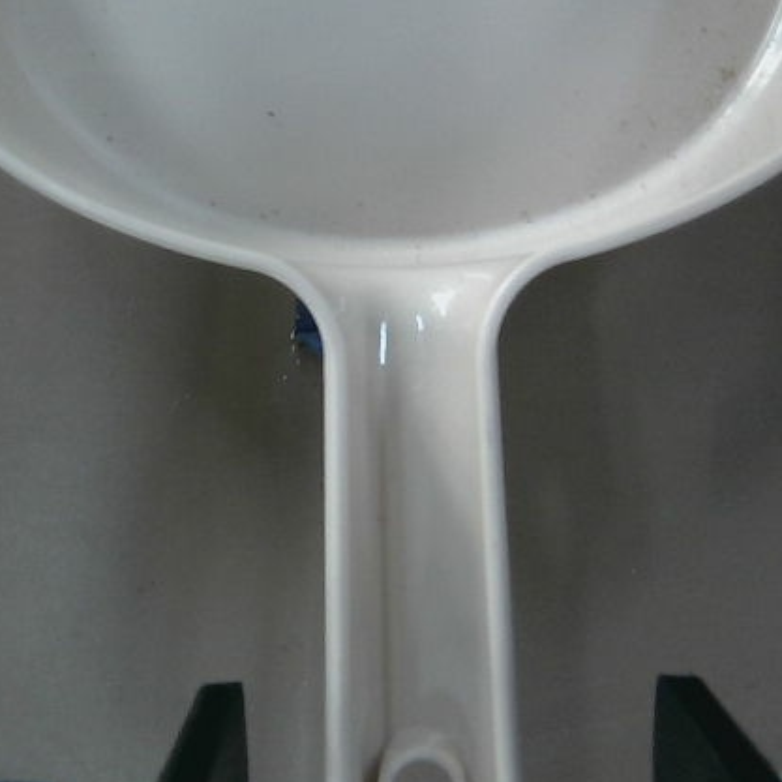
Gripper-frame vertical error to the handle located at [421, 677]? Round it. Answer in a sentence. For the arm to point straight at the handle, its up/down shift in the gripper's own frame is 1 centimeter up.
